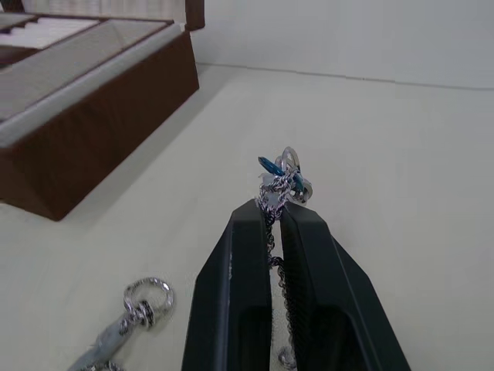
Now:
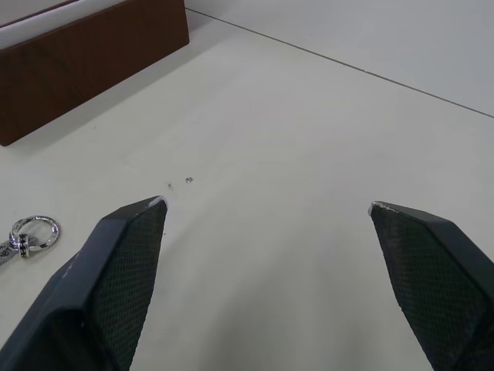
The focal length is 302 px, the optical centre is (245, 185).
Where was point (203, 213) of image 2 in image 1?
hidden
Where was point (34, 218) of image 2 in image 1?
[140, 282]
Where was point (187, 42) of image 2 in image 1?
[198, 87]
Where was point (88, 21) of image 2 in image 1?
[124, 76]
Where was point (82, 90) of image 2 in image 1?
[122, 147]
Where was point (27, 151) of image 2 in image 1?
[87, 219]
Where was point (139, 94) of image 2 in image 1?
[177, 140]
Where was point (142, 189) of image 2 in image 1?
hidden
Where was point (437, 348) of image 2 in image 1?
on the gripper
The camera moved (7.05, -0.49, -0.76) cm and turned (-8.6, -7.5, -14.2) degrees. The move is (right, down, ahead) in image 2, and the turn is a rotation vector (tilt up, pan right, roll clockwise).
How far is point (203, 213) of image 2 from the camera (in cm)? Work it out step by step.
Same point in image 1: hidden, so can't triangulate
Depth ≈ 15.3 cm
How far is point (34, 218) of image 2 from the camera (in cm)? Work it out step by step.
Same point in image 1: (140, 282)
Lens distortion: small
With the camera's turn undone = (140, 282) rotated by (8.6, 7.5, 14.2) degrees = (171, 210)
Shift in x = 171 − 34 = 137 px
Pixels from centre = 171 − 245 = -74 px
Depth = (focal length × move right − pixels from centre × move ahead) ÷ shift = (302 × 7.05 − (-74) × (-0.76)) ÷ 137 = (2129.1 − 56.24) ÷ 137 = 2072.86 ÷ 137 = 15.1 cm
